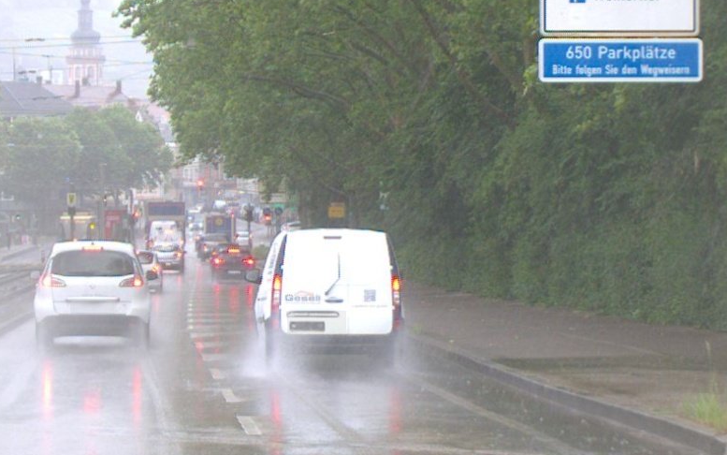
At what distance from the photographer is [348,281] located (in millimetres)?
39680

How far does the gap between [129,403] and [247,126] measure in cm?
1042

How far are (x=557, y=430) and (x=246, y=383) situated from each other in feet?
12.4

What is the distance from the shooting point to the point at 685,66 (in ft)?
127

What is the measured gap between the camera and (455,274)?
3899cm

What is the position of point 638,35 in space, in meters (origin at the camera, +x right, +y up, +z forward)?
(3.30, 2.29, 38.70)

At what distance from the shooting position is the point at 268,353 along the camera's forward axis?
128 ft

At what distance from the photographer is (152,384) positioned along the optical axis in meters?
48.3

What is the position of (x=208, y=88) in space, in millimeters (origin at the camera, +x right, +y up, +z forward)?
(-1874, 1669, 38809)

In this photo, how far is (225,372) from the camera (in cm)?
3883

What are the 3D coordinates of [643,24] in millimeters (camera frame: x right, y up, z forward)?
(3346, 2404, 38662)

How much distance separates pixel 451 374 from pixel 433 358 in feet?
0.96

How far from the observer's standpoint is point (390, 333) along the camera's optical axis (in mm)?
39610

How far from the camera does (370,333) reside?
130 feet

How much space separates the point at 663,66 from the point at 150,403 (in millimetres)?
12664

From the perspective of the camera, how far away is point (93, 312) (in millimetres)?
48256
